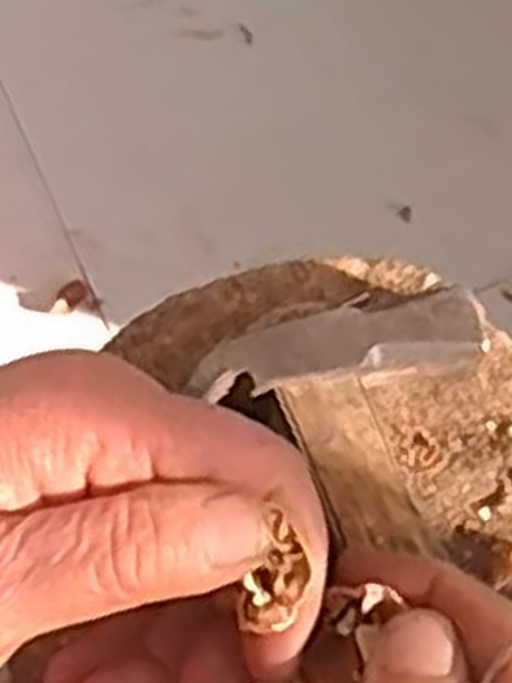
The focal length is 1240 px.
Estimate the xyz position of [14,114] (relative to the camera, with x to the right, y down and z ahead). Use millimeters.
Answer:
(-167, -158, 860)

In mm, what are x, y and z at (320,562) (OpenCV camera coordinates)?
(13, 44, 251)

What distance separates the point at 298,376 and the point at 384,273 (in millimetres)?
56

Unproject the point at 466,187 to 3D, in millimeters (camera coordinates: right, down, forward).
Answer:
(148, -109, 867)

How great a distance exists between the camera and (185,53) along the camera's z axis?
0.888 metres

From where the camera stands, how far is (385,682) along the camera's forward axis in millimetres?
239

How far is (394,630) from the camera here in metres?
0.246

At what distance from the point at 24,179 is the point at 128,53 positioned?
12.3 cm

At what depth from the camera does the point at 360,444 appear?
1.027 feet

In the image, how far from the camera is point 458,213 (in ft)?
2.814

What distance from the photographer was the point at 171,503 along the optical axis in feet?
0.762

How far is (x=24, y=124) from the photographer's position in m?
0.857

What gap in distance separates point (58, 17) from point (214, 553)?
28.61 inches

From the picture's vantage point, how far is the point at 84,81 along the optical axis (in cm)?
87.2

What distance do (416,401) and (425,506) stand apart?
0.097ft

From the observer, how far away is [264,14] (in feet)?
2.993

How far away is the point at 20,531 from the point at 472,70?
0.745 metres
